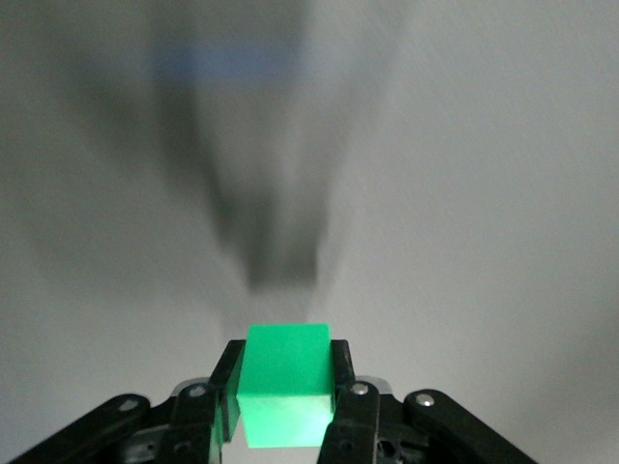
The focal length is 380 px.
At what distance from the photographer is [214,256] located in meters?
0.18

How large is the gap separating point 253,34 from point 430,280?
0.14 metres

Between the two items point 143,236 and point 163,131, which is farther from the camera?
point 143,236

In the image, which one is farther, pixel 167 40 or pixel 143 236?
pixel 143 236

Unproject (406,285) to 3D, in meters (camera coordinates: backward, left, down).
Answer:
(-0.199, -0.050, 0.026)

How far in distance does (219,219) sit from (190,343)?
0.276 feet

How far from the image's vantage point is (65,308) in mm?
186

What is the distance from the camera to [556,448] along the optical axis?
0.33 meters

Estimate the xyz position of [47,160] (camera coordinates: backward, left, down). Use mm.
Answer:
(-144, 102, -29)

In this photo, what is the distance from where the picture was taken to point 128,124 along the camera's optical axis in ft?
0.46

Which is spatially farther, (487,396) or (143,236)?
(487,396)

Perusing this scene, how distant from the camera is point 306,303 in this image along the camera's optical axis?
19.9cm

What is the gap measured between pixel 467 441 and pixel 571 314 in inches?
6.98

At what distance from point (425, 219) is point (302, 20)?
99 millimetres

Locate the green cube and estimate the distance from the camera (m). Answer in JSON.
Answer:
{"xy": [286, 382], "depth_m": 0.134}

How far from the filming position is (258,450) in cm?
28.2

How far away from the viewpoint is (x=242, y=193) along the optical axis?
6.28 inches

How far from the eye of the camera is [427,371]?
0.800 feet
